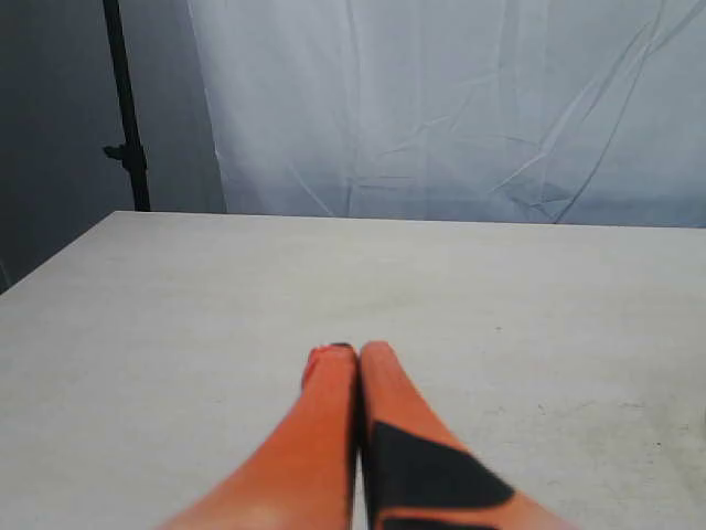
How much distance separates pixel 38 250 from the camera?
3.478 feet

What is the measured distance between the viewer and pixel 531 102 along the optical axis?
2.246 ft

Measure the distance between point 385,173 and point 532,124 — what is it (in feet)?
0.655

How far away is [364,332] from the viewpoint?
0.473 m

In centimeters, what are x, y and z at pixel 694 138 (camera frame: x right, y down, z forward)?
(42.5, -12.6, 68.0)

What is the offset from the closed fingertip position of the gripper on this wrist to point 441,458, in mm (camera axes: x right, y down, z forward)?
(11, -2, -46)

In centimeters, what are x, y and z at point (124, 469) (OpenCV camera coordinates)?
(-14.4, 14.6, 34.8)

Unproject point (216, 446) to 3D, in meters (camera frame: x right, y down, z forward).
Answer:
(-0.089, 0.137, 0.364)

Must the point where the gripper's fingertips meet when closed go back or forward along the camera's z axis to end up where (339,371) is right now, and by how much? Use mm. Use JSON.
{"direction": "back", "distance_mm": 19}

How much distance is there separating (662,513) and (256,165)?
24.23 inches

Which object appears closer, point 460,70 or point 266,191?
point 460,70

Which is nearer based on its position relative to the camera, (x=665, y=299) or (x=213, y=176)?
(x=665, y=299)

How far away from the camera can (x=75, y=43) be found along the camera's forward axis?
2.827ft

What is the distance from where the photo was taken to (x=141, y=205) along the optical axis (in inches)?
31.25

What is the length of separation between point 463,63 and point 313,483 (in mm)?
670

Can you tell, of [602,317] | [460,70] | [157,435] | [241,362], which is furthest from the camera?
[460,70]

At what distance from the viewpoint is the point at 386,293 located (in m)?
0.531

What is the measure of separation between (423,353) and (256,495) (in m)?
0.394

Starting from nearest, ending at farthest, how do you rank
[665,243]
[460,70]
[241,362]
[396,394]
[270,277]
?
[396,394] < [241,362] < [270,277] < [665,243] < [460,70]

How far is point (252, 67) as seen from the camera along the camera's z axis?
0.711m

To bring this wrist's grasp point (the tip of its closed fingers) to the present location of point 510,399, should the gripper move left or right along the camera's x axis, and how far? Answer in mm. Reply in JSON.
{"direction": "right", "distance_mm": 115}

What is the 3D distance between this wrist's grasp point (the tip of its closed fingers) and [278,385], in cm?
31.0

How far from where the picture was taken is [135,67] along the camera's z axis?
28.89 inches

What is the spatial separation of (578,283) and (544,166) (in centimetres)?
22.6

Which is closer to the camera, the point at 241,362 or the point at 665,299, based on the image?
the point at 241,362

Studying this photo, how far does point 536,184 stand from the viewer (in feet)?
2.404
